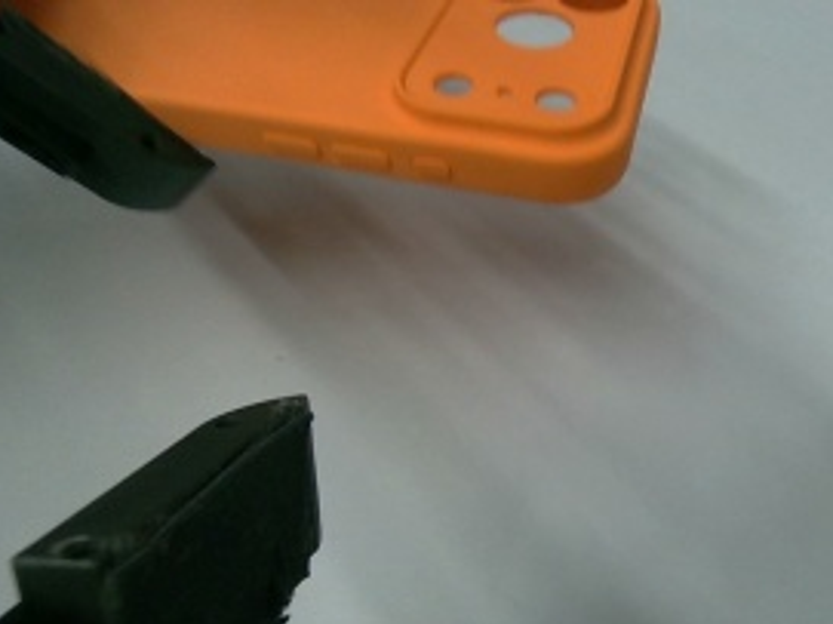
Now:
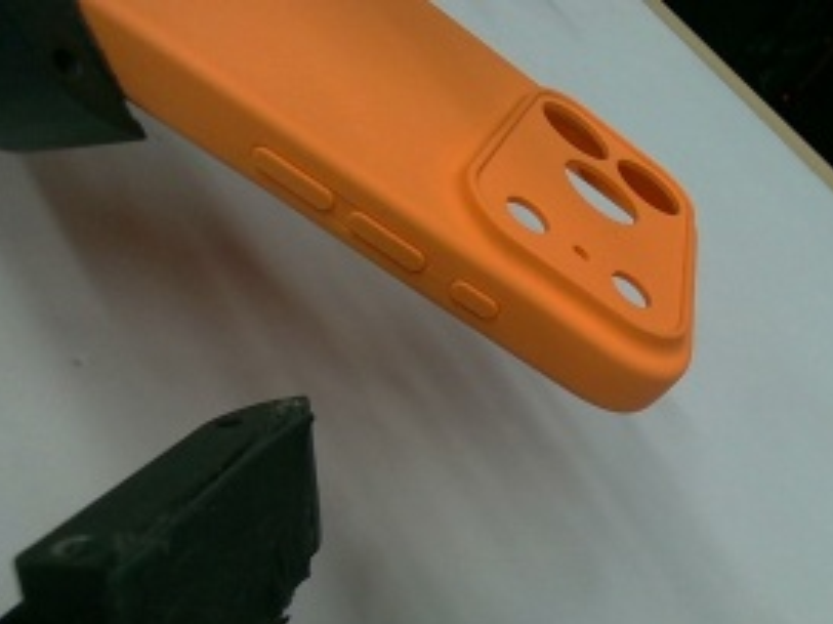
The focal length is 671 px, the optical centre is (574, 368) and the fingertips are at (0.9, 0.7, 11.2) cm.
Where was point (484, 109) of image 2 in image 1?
[416, 18]
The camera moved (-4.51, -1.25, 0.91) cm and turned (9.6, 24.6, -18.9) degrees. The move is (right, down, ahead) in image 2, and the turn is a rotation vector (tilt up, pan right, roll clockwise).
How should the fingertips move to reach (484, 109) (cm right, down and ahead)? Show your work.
In image 1: (416, 18)
Lens distortion: small
Without the rotation = (416, 18) rotated by (-9.6, -24.6, 18.9) degrees = (218, 21)
Shift in x = 218 - 484 = -266 px
Pixels from centre = 218 - 574 = -356 px
Depth = (focal length × move right - pixels from centre × move ahead) / shift = (671 × (-4.51) - (-356) × 0.91) / (-266) = (-3026.21 - (-323.96)) / (-266) = -2702.25 / (-266) = 10.2 cm
Right of the camera = (x - centre x) × depth / focal length = (484 - 574) × 10.2 / 671 = -1.4 cm
Down from the camera = (y - centre y) × depth / focal length = (109 - 368) × 10.2 / 671 = -3.9 cm
From the fingertips = (right, down, depth) - fingertips = (-1.4, -3.9, 10.2) - (0.9, 0.7, 11.2) = (-2.3, -4.6, -1.0) cm
Between the fingers? no
